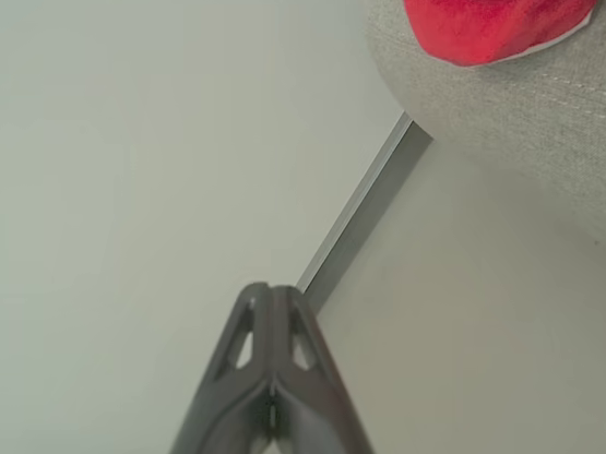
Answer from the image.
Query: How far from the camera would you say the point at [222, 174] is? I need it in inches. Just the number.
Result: 30.4
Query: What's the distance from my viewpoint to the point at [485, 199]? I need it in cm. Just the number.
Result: 74.6
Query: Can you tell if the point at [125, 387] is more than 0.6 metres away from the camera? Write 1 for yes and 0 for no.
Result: 1
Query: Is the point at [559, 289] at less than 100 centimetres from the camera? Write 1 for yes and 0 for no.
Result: 1
